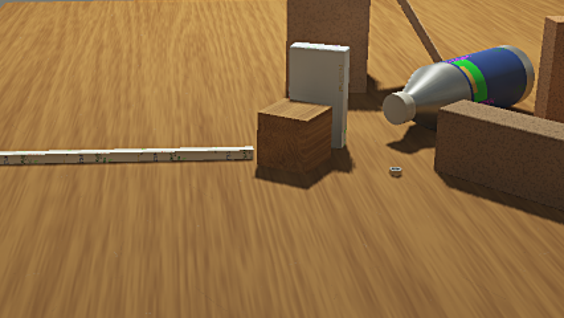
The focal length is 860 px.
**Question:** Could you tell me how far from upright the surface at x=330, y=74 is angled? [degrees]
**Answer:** 0

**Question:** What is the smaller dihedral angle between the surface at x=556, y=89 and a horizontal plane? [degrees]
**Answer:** 89

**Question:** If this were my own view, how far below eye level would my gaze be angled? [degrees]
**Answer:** 21

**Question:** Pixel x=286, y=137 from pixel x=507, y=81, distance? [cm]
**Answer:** 27.2

